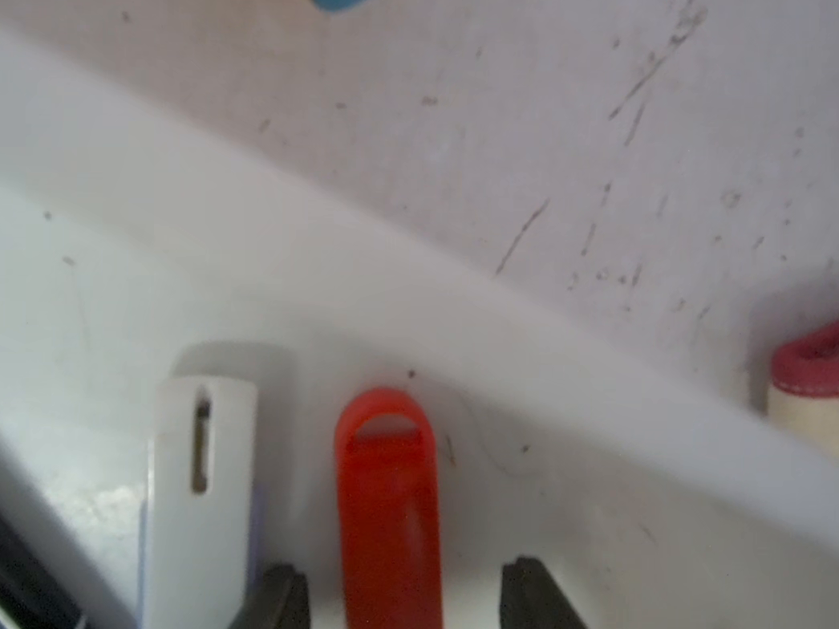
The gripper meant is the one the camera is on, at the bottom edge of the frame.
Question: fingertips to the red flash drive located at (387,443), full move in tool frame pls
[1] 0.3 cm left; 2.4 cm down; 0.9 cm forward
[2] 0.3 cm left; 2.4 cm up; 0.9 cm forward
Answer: 2

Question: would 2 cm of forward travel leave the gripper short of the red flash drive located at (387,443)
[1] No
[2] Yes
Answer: 1

